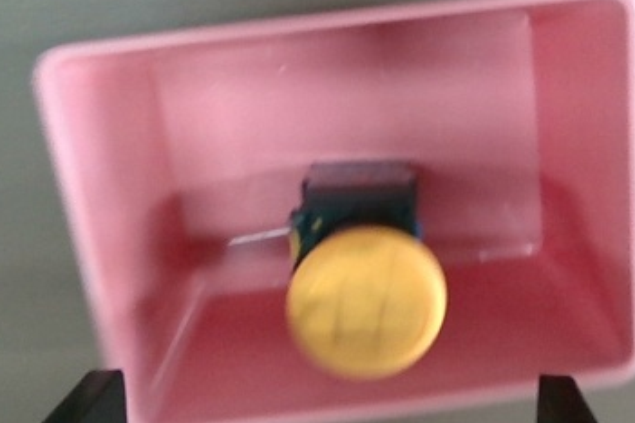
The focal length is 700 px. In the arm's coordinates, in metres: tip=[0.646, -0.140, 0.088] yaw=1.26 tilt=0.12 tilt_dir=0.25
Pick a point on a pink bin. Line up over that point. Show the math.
Pink bin: at (597, 172)
Going straight down, the gripper lands at: (338, 370)
Gap right in the picture: about 0.077 m
Gap up in the picture: about 0.039 m
Picture right, in the arm's axes = (cos(yaw), sin(yaw)) = (cos(1.26), sin(1.26)) = (0.306, 0.952)
Picture up, in the arm's axes = (-sin(yaw), cos(yaw)) = (-0.952, 0.306)
Move = gap right * picture right + gap up * picture up = 0.077 * (0.306, 0.952) + 0.039 * (-0.952, 0.306) = (-0.014, 0.085) m
Target = tip + move = (0.646, -0.140) + (-0.014, 0.085) = (0.632, -0.055) m
Length of the move = sqrt((-0.014)^2 + 0.085^2) = 0.086 m
Already lined up (within 0.02 m)? 0.086 >= 0.02, so no
